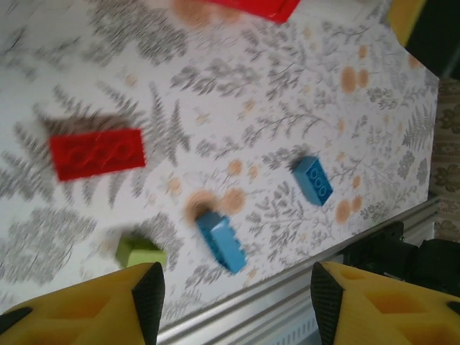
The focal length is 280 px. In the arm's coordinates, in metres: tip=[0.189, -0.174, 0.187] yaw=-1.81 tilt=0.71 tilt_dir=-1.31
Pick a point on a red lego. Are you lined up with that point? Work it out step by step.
Red lego: at (96, 153)
Spot straight below the gripper: (109, 192)
Offset right in the image ≈ -0.012 m
Offset up in the image ≈ 0.035 m
Image right, in the arm's axes = (cos(yaw), sin(yaw)) = (cos(-1.81), sin(-1.81)) = (-0.237, -0.972)
Image up, in the arm's axes = (-sin(yaw), cos(yaw)) = (0.972, -0.237)
Move = offset right × image right + offset up × image up = -0.012 × (-0.237, -0.972) + 0.035 × (0.972, -0.237) = (0.037, 0.003) m
Goal = tip + move = (0.189, -0.174) + (0.037, 0.003) = (0.226, -0.171) m
Length of the move = √(0.037² + 0.003²) = 0.037 m
Lined up (within 0.02 m)? 0.037 ≥ 0.02, so no
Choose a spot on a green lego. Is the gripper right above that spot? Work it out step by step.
Green lego: at (140, 253)
Spot straight below the gripper: (109, 192)
Offset right in the image ≈ 0.014 m
Offset up in the image ≈ -0.047 m
Image right, in the arm's axes = (cos(yaw), sin(yaw)) = (cos(-1.81), sin(-1.81)) = (-0.237, -0.972)
Image up, in the arm's axes = (-sin(yaw), cos(yaw)) = (0.972, -0.237)
Move = offset right × image right + offset up × image up = 0.014 × (-0.237, -0.972) + (-0.047) × (0.972, -0.237) = (-0.049, -0.002) m
Goal = tip + move = (0.189, -0.174) + (-0.049, -0.002) = (0.140, -0.176) m
Length of the move = √((-0.049)² + (-0.002)²) = 0.049 m
Lined up (within 0.02 m)? 0.049 ≥ 0.02, so no
